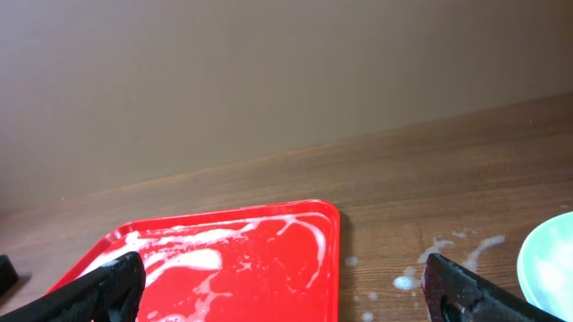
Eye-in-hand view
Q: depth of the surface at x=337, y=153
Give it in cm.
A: ~57.2 centimetres
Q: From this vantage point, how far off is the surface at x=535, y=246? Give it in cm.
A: ~25.8 centimetres
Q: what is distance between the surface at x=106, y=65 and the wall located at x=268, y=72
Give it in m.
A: ~0.338 metres
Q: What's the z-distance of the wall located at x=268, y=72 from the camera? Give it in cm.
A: ~57.3 centimetres
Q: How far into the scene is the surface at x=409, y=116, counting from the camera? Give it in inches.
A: ~23.0 inches
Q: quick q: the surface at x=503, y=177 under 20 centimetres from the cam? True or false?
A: false
